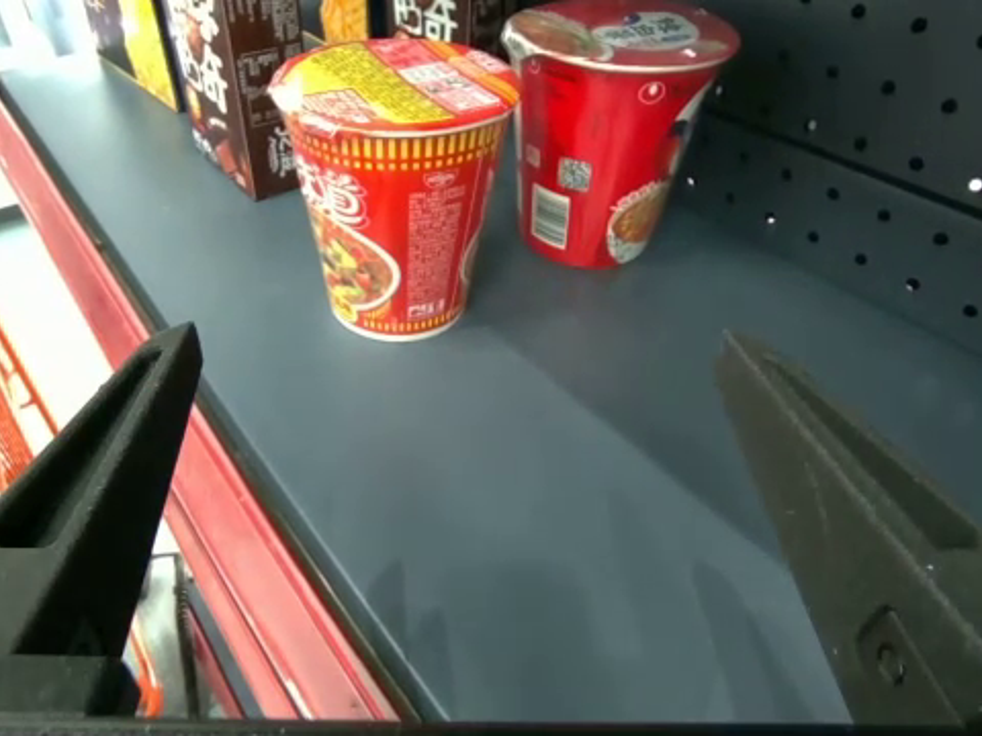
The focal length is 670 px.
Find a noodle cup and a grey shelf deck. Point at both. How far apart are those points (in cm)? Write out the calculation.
Noodle cup: pixel (397, 103), depth ≈ 25.2 cm
Grey shelf deck: pixel (502, 463), depth ≈ 26.5 cm
Gap across the image ≈ 14.3 cm
Depth gap = 26.5 - 25.2 = 1.3 cm
Total distance = sqrt(gap across the image^2 + depth gap^2) = sqrt(14.3^2 + 1.3^2) = 14.4 cm
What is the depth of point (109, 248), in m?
0.371
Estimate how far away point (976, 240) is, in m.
0.293
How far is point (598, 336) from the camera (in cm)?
32.1
